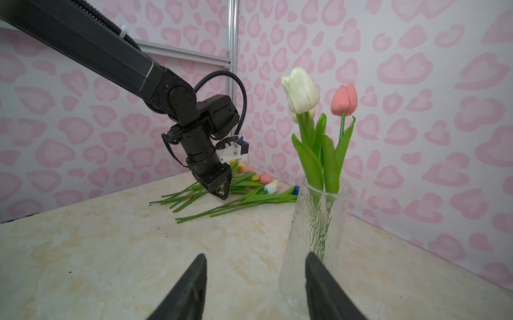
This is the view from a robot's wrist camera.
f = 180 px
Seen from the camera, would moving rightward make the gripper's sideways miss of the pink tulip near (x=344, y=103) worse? no
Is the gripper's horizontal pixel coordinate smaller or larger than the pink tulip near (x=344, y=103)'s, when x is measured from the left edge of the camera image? smaller
